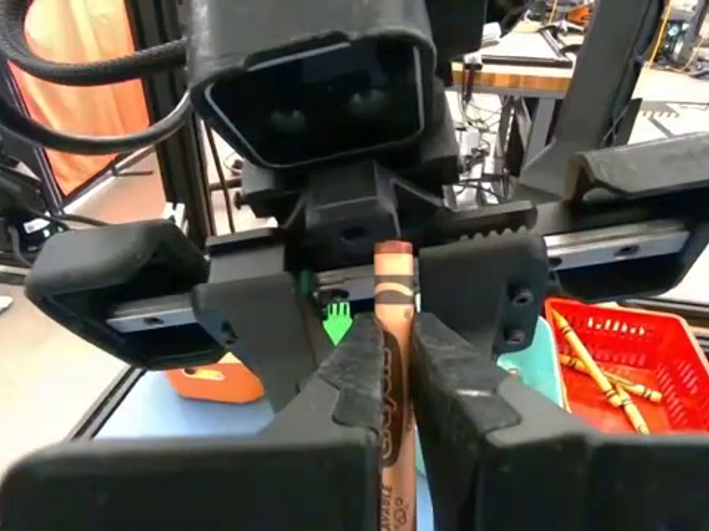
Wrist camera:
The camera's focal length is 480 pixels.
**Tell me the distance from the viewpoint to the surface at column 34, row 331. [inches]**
Approximately 62.4 inches.

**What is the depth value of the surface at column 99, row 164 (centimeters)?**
Close to 264.3 centimeters.

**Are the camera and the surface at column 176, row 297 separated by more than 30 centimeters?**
No.

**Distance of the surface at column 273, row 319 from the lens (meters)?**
Depth: 0.126 meters.

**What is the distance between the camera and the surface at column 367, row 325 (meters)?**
Approximately 0.099 meters.

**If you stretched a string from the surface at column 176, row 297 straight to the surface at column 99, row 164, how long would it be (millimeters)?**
Just about 2897 millimeters.

